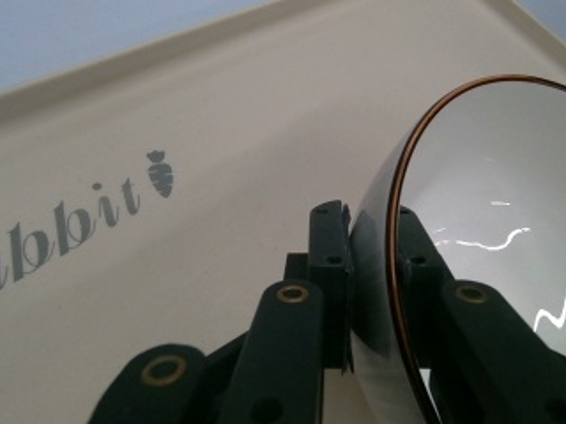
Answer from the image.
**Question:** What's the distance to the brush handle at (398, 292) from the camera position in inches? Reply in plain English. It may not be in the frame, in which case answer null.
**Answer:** null

